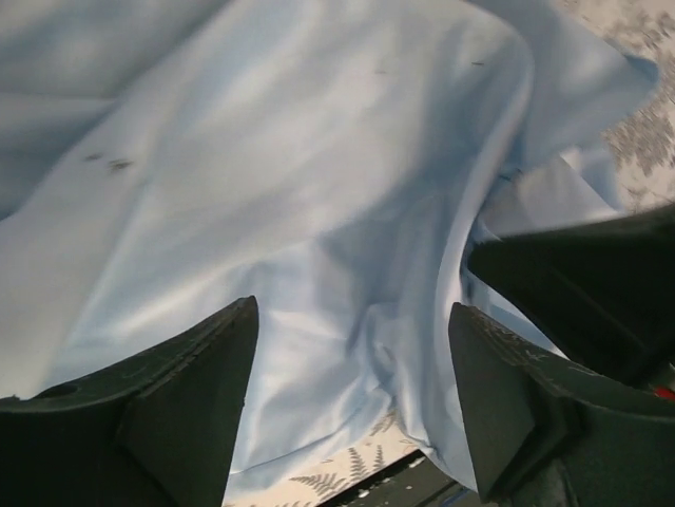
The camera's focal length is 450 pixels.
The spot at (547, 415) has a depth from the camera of 7.1 cm.
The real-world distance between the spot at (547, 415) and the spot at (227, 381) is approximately 7.8 cm.
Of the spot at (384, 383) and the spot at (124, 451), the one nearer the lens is the spot at (124, 451).
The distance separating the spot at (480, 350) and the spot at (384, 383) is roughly 19.1 cm.
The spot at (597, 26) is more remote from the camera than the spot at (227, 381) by 20.8 cm.
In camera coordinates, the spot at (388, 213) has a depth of 27.3 cm.
